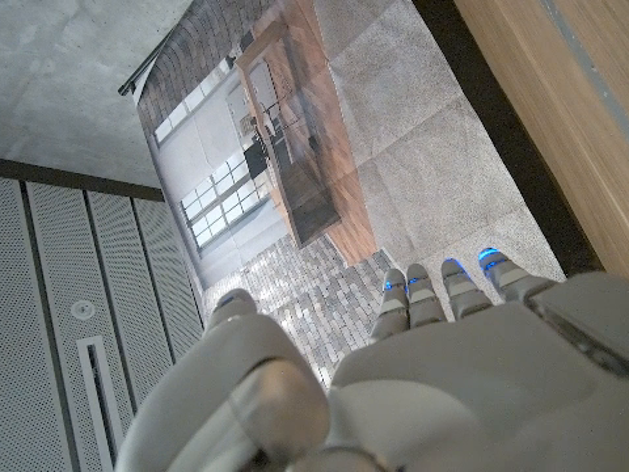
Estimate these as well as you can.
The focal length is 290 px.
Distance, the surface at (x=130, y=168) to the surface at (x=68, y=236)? roughly 400 millimeters
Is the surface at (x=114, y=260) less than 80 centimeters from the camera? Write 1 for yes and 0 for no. 0
